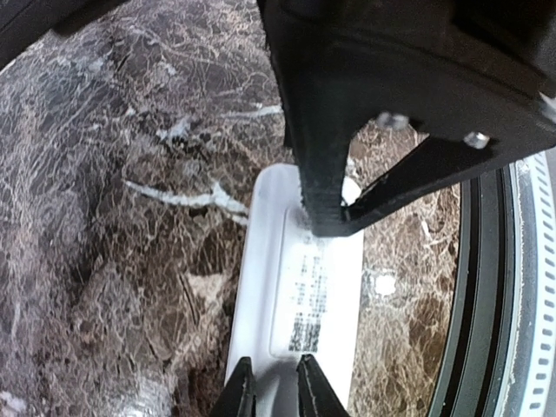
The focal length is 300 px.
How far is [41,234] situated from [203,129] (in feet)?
0.322

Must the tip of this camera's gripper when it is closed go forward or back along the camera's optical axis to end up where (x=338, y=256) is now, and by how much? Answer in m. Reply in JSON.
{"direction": "forward", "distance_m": 0.019}

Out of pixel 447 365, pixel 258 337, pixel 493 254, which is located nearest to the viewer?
pixel 258 337

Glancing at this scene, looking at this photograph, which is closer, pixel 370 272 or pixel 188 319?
pixel 188 319

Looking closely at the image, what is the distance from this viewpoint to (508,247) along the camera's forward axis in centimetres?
15.6

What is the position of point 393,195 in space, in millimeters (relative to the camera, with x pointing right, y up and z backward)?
(34, 4, -79)

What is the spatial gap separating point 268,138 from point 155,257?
8.1 cm

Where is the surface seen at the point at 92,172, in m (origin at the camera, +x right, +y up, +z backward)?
(-0.088, 0.018, -0.128)

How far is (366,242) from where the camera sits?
5.51 inches

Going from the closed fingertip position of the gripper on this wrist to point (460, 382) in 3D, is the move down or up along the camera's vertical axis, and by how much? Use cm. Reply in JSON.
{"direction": "down", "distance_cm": 4.1}

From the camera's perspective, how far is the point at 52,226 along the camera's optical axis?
0.378ft

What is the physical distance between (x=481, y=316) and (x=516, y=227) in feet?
0.252

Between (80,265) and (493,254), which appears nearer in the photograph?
(80,265)

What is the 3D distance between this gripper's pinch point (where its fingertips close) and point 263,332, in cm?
1.4

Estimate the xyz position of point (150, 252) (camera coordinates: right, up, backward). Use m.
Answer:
(-0.052, -0.018, -0.121)

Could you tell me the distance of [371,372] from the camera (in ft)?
0.388

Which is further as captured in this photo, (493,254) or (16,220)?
(493,254)

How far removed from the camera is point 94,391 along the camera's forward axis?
0.311 ft

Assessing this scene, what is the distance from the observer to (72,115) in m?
0.137

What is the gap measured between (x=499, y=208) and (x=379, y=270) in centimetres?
11.5

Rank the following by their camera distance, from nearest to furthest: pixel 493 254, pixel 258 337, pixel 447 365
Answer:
pixel 258 337
pixel 447 365
pixel 493 254

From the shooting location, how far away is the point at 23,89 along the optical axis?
13.7cm

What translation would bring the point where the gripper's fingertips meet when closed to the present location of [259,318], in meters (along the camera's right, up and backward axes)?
(-0.007, 0.015, -0.011)

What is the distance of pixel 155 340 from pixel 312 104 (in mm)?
111

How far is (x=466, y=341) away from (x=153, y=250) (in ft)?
0.555

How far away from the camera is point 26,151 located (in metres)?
0.124

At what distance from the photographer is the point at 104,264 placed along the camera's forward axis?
0.115 metres
